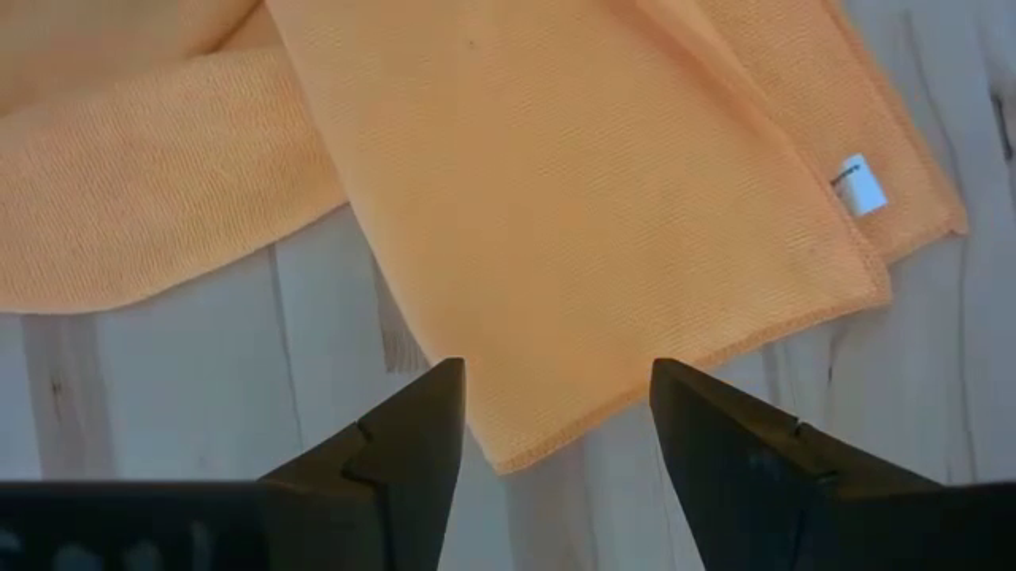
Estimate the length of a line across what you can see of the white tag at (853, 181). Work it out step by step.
Actual size ≈ 2.1 cm
Edges: (844, 162), (869, 211)
Apparent size = √((869 - 844)² + (211 - 162)²) = 55 px
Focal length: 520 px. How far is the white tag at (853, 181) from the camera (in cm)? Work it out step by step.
Distance = focal length · actual size / apparent size = 520 · 2.1 / 55 = 19.9 cm
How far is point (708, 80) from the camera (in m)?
0.19
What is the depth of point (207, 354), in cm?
23.4
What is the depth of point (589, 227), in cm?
18.8
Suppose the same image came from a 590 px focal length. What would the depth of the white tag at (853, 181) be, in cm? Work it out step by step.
Distance = focal length · actual size / apparent size = 590 · 2.1 / 55 = 22.5 cm
